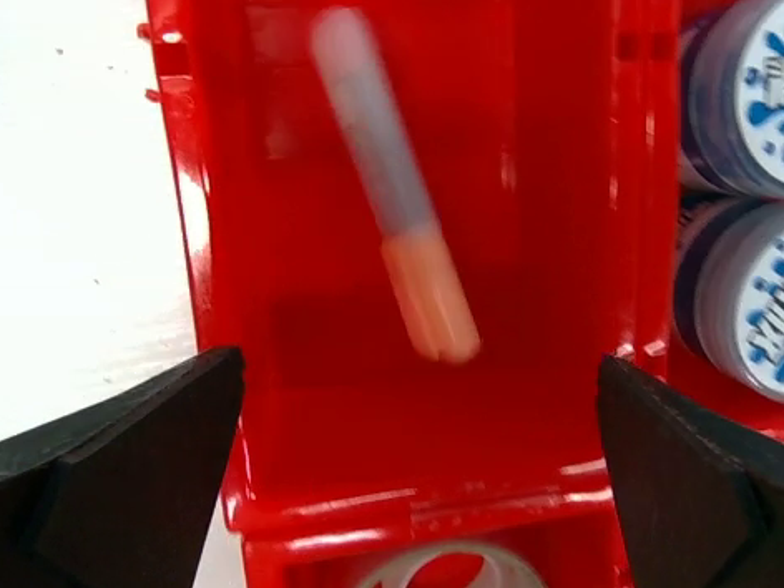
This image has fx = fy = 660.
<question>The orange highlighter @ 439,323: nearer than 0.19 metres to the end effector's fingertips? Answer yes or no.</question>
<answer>yes</answer>
